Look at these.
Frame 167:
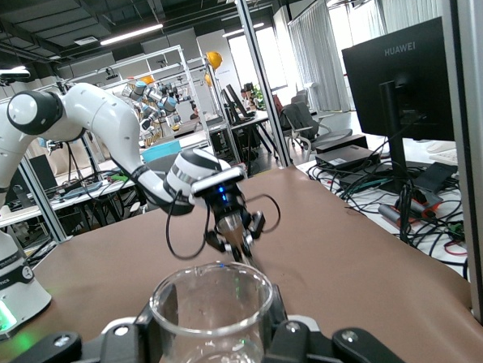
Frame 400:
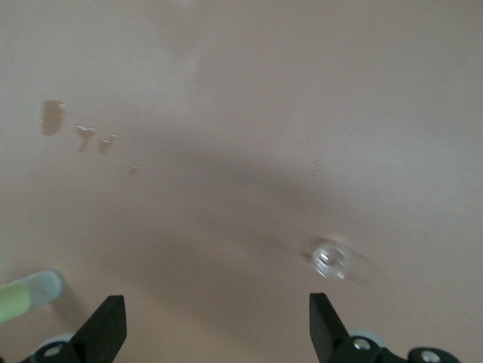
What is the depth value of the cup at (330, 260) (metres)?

0.534 m

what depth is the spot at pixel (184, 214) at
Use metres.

0.618 m

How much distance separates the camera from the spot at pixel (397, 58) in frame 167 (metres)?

0.883 m

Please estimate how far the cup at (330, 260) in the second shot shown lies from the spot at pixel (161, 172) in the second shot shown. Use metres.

0.361 m

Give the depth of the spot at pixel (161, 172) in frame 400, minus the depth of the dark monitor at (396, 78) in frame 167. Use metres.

-0.281 m

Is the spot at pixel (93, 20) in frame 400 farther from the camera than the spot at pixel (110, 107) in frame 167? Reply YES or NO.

NO

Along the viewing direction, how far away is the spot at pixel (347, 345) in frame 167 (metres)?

0.102 m

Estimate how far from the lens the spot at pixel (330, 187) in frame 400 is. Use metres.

0.530 m

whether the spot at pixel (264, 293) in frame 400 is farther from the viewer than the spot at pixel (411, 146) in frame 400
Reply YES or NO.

YES

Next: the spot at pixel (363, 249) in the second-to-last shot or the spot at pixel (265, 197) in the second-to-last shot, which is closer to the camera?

The spot at pixel (363, 249) in the second-to-last shot

